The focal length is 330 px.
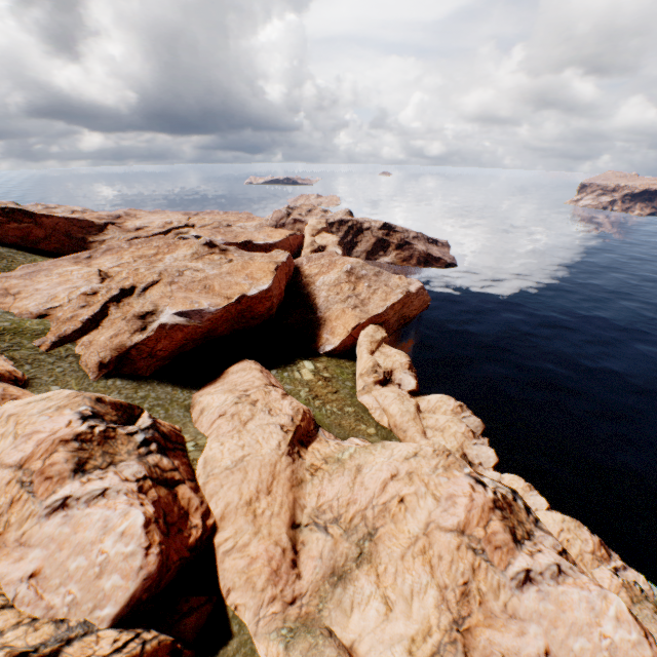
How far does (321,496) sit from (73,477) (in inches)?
593

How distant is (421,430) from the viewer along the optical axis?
1308 inches

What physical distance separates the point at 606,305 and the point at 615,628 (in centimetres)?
6957

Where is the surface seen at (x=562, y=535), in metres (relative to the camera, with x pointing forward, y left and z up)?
(23.53, -16.73, -14.82)

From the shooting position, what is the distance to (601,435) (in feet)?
123

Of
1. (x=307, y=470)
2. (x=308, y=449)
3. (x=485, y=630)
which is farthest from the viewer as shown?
(x=308, y=449)

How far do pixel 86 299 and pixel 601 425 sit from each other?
6358cm

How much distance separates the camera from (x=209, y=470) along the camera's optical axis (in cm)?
2306

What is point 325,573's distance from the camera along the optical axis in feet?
63.6

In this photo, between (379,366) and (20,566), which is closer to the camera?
(20,566)

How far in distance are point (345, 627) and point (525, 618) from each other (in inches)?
370

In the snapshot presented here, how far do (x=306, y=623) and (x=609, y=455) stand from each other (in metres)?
36.0

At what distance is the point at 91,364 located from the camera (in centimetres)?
3291

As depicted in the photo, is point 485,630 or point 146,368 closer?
point 485,630

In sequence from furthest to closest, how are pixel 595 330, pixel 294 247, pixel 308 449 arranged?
pixel 294 247
pixel 595 330
pixel 308 449

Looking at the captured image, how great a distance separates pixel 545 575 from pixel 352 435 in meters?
17.6

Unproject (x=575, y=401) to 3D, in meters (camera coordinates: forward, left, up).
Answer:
(42.34, -31.82, -9.46)

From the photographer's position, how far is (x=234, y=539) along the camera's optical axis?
64.8ft

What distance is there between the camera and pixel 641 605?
20812mm

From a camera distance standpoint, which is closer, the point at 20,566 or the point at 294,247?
the point at 20,566

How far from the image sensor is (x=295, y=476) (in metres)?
24.4

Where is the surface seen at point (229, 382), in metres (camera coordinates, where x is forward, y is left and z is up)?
(33.97, 10.24, -5.57)

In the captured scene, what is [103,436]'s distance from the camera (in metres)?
20.1
